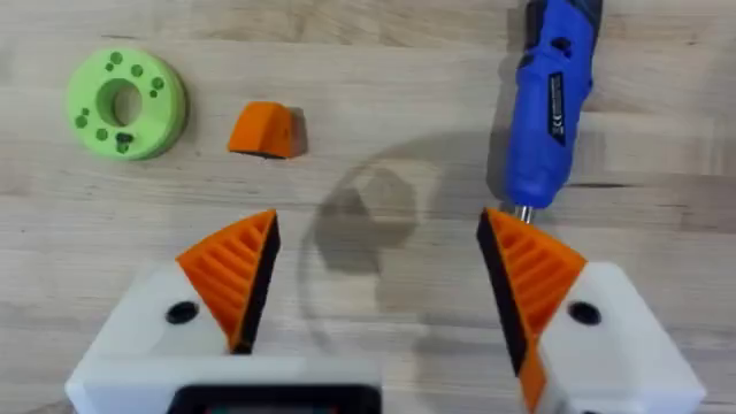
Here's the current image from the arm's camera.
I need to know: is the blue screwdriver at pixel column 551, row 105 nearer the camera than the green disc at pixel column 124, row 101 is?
yes
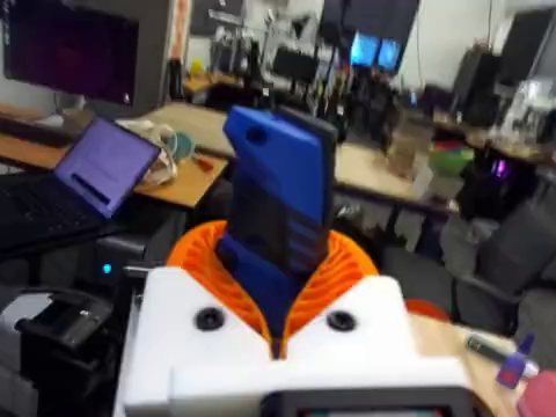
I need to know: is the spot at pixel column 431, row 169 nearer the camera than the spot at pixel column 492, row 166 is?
yes
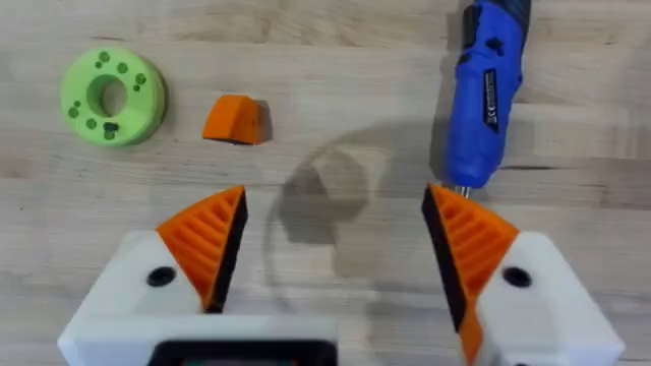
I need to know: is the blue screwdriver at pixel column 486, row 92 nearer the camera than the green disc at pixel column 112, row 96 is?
yes
